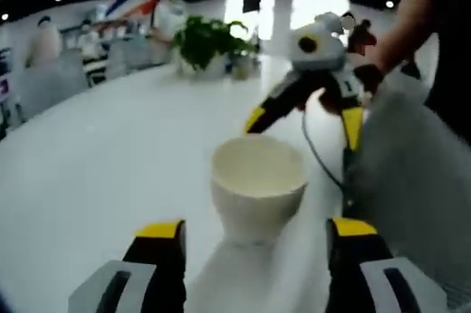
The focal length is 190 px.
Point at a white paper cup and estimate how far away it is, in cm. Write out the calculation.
Pixel: (259, 176)
Edges: (212, 189), (304, 189)
Size in the image = 304 - 212 = 92 px
Real size: about 6.2 cm
Depth = focal length * real size / size in the image = 190 * 6.2 / 92 = 12.8 cm
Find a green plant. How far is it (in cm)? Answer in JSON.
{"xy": [202, 39], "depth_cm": 68.5}
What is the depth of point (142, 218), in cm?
19.8
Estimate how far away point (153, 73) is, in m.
0.982
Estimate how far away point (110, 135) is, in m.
0.362
